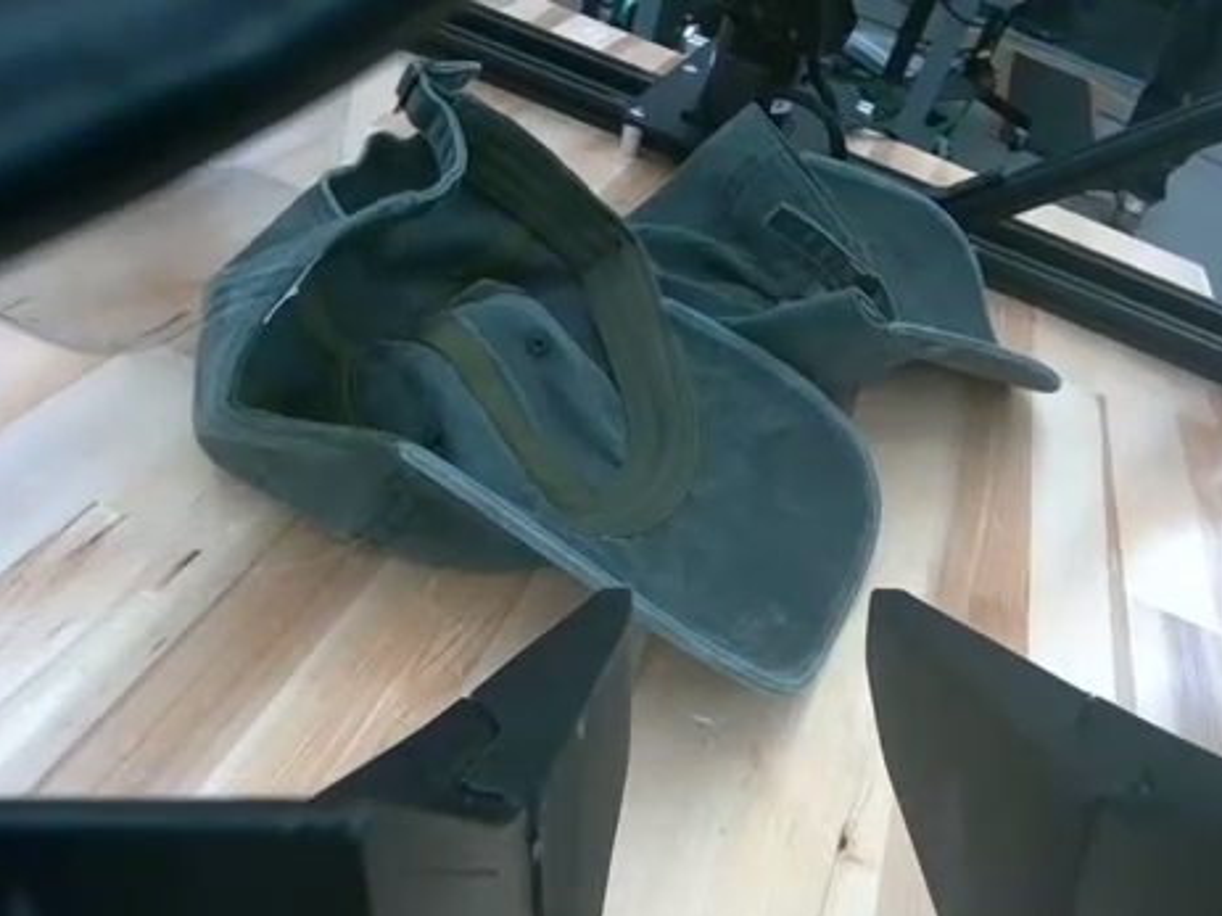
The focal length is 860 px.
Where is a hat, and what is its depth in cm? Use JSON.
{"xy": [465, 392], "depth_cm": 29.9}
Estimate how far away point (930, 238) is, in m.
0.48
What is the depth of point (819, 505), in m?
0.33
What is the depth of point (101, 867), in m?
0.04
